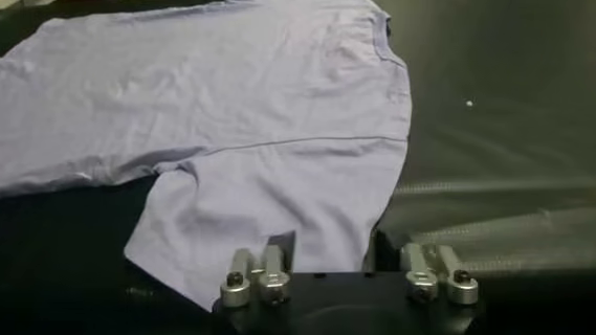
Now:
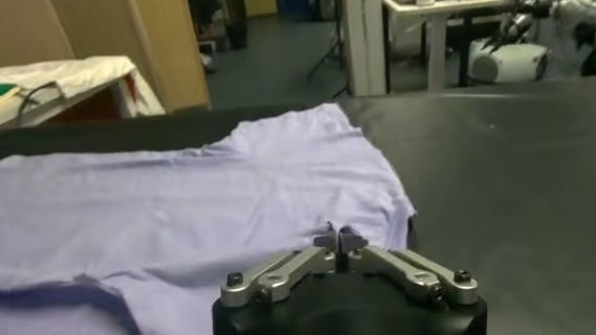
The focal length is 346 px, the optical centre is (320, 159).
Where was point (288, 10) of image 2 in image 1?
out of view
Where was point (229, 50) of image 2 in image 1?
out of view
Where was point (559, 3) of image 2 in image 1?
out of view
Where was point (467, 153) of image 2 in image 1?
[440, 12]
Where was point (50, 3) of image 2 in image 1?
out of view
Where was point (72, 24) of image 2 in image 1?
out of view
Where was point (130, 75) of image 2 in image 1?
out of view
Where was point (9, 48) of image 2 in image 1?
out of view
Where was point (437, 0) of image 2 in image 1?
out of view
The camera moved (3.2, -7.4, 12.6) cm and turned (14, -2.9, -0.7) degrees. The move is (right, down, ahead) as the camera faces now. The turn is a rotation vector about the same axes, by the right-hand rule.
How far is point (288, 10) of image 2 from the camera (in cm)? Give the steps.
Same point in image 1: out of view, so can't triangulate
Depth ≈ 694.7 cm
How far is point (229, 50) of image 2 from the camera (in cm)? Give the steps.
Same point in image 1: out of view, so can't triangulate
Depth ≈ 482.7 cm
